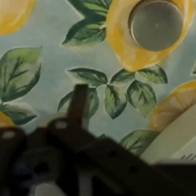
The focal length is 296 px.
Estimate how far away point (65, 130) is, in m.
0.11
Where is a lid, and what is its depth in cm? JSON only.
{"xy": [157, 24], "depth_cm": 23.0}
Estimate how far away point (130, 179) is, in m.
0.08
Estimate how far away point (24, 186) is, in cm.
10.9
